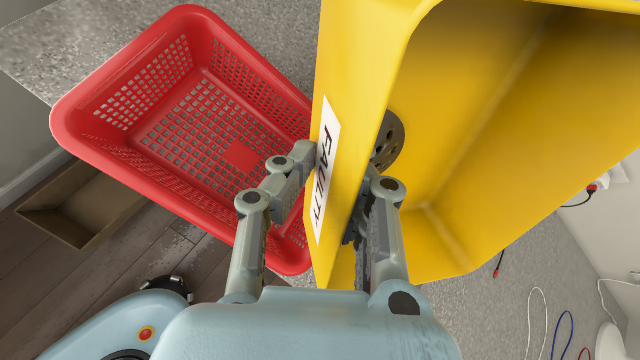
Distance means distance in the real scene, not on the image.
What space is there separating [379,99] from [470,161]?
7.31 inches

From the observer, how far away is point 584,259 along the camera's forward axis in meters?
0.767

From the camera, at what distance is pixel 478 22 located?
13.5 cm

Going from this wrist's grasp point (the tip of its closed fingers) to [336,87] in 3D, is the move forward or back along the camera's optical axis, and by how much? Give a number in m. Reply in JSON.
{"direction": "back", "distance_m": 0.047}

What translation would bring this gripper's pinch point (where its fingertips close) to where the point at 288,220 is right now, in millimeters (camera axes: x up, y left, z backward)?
(-74, 46, -197)

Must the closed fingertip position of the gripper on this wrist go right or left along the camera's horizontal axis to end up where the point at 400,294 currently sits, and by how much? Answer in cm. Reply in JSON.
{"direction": "right", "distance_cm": 2.2}

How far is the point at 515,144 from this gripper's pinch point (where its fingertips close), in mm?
147

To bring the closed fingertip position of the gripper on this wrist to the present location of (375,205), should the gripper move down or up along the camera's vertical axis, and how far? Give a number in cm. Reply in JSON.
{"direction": "down", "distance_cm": 2.3}

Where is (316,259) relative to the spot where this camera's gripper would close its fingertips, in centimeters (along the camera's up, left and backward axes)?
(-7.4, 0.1, -3.1)

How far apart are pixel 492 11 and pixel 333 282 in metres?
0.214

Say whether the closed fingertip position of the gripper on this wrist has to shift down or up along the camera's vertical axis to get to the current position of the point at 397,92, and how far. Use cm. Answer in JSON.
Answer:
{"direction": "up", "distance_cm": 4.6}

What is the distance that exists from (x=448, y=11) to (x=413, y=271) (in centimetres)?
19.7

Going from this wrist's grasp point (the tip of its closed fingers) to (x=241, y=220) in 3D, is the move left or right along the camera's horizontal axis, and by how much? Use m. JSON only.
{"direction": "left", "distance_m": 0.032}

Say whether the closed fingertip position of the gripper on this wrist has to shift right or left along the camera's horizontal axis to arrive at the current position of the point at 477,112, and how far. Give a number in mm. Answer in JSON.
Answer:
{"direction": "right", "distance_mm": 129}

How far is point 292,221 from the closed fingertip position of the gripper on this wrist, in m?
0.215

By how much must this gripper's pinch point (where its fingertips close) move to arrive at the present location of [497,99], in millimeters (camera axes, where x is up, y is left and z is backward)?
(49, -138, -32)

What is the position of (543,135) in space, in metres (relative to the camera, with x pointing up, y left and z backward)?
(0.029, -0.147, -0.151)

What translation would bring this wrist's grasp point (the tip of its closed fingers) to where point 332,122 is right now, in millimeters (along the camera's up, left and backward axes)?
(14, -7, 38)

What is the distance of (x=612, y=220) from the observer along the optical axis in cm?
63.1

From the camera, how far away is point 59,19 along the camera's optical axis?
25.3 cm
